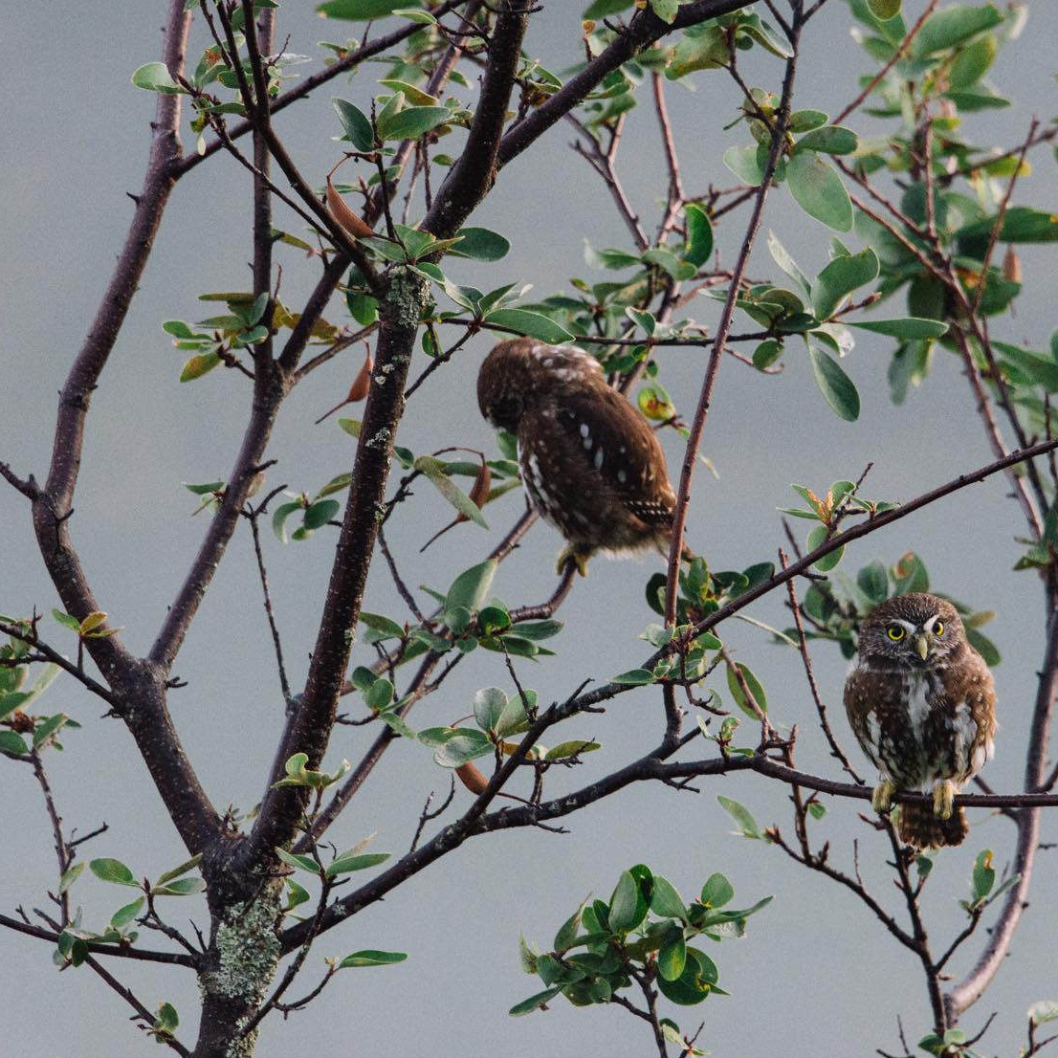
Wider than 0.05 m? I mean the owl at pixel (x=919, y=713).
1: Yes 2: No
1
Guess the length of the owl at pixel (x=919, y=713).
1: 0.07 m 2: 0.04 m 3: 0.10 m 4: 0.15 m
4
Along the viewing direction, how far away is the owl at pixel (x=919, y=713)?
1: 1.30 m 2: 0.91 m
1
